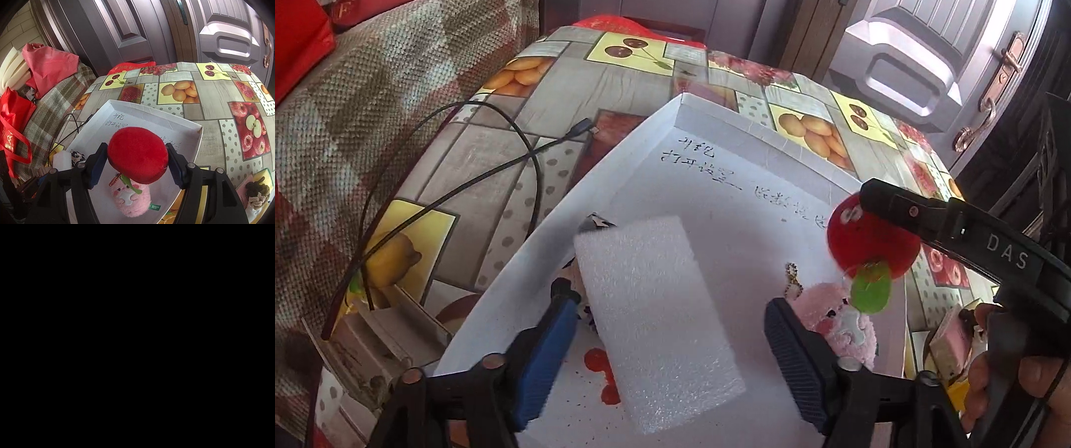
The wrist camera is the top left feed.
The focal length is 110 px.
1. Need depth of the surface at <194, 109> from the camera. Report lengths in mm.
235 millimeters
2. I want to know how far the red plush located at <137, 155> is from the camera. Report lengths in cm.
8.4 centimeters
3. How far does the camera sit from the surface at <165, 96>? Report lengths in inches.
11.6 inches
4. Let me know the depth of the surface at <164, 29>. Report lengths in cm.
42.1 centimeters
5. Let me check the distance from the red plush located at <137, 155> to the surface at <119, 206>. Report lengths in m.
0.110 meters
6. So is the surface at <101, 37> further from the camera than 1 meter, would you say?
nope
